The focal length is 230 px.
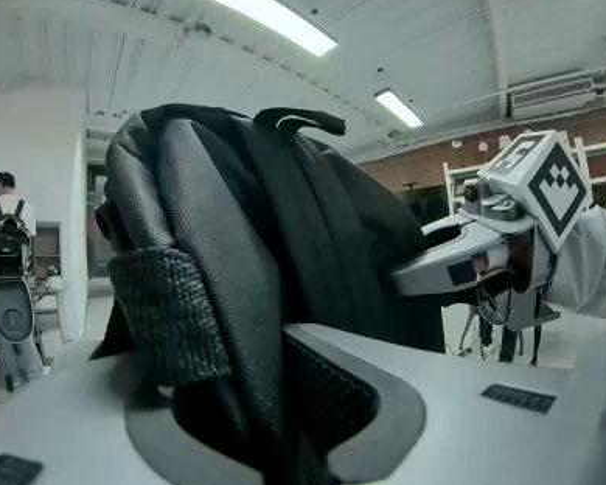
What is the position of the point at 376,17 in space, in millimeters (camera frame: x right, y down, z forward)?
(471, -1254, 961)

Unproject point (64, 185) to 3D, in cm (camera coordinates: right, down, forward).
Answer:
(-163.6, -33.7, 109.5)

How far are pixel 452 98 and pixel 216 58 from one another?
2215 mm

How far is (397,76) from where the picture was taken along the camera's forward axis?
5.140 ft

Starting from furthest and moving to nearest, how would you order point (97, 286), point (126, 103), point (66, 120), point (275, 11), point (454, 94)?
point (97, 286), point (454, 94), point (126, 103), point (66, 120), point (275, 11)

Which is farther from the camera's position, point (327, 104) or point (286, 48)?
point (327, 104)

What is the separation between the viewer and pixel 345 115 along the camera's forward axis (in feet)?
6.441

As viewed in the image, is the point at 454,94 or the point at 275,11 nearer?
the point at 275,11

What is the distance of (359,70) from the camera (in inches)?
58.07

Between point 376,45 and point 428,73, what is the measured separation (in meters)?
0.618

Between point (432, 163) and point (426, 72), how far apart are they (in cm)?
128.7

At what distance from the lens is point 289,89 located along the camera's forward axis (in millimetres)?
1458

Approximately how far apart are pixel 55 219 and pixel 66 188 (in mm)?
233

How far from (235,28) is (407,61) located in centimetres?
125.1

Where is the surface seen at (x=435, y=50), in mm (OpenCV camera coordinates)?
(993, -1303, 1229)

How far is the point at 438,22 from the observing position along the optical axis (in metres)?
0.961

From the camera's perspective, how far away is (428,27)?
3.326ft

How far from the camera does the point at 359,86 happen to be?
1694 millimetres

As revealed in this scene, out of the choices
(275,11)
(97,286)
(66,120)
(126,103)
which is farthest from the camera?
(97,286)

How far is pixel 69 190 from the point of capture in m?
1.125

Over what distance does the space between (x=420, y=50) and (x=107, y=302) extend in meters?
3.889

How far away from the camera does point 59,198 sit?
1.078 meters

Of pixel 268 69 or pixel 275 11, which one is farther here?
pixel 268 69
